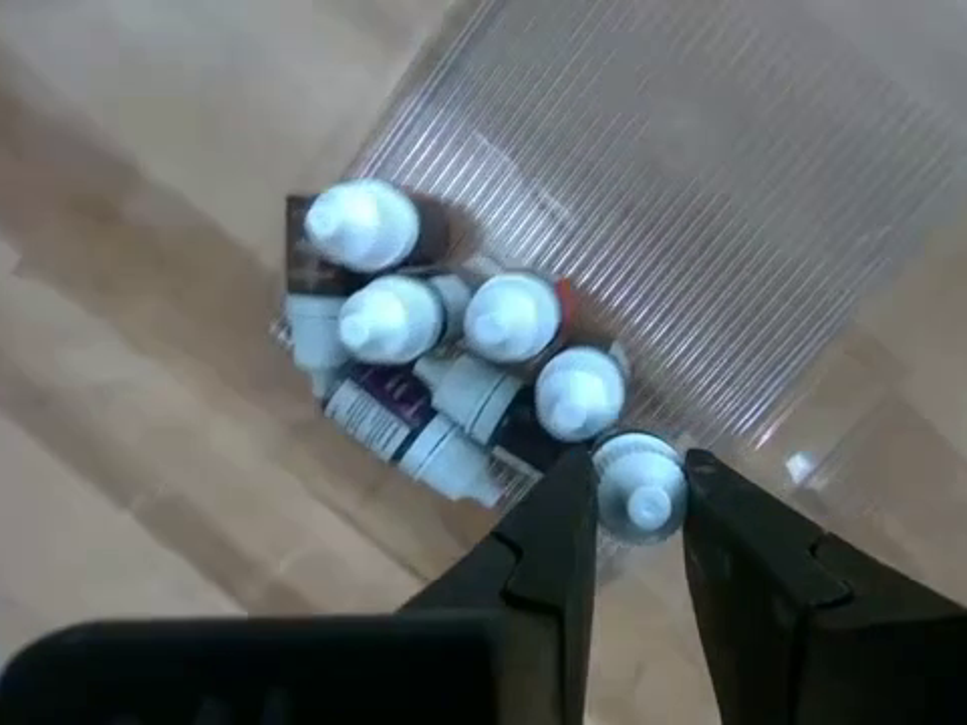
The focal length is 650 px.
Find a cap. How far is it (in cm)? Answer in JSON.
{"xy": [361, 218], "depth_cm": 12.9}
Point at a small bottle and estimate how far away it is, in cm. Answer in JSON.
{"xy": [401, 315], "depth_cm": 12.6}
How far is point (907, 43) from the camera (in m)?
0.15
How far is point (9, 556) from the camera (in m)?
0.20
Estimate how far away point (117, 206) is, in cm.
17.5
